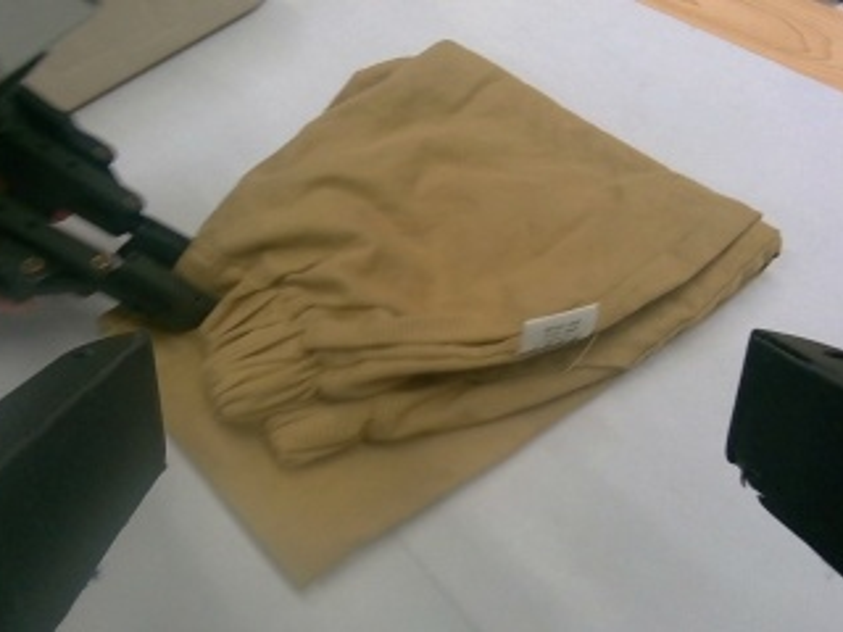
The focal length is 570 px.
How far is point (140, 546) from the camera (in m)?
0.20
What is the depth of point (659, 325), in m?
0.21
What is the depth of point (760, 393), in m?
0.08
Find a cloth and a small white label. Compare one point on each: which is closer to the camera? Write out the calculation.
Cloth: at (457, 256), depth: about 22.9 cm
Small white label: at (549, 333), depth: about 18.0 cm
Compare the depths: 18.0 < 22.9
Answer: small white label
